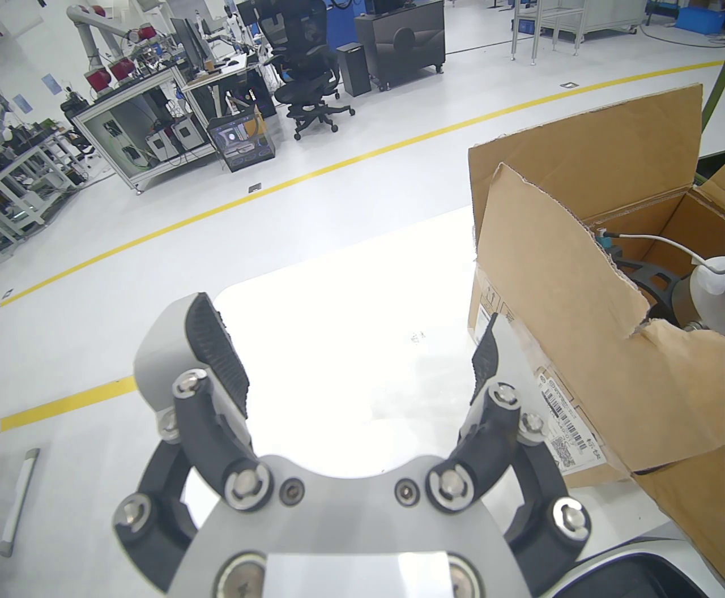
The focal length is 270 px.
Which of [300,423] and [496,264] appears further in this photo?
[300,423]

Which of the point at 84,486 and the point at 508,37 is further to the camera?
the point at 508,37

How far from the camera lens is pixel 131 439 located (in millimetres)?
1153

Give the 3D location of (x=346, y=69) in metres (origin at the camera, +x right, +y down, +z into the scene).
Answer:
(-0.084, -2.712, 3.031)

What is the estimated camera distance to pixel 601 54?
2.561m

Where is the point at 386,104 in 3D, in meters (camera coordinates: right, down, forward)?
(0.346, -2.105, 2.809)

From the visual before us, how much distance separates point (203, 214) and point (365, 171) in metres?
1.399

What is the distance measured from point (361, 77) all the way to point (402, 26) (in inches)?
25.52

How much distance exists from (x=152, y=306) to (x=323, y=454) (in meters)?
1.795

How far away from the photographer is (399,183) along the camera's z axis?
1868 mm

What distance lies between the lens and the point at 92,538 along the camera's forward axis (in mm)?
920

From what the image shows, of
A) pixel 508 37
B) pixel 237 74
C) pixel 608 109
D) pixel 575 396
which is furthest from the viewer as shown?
pixel 508 37

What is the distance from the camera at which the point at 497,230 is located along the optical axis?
0.848 feet

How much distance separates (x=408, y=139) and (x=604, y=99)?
1.634m

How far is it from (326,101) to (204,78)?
147.5cm

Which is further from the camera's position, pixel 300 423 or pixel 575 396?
pixel 300 423

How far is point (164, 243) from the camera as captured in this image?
212.1 cm

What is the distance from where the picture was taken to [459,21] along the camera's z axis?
4436 millimetres

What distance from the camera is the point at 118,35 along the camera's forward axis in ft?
8.025

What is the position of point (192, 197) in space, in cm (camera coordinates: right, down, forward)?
(-151.5, -98.3, 249.2)

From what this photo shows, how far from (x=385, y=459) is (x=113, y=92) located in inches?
145.96

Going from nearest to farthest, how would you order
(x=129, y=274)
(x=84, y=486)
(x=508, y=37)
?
(x=84, y=486), (x=129, y=274), (x=508, y=37)

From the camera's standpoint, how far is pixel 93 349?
1571 millimetres
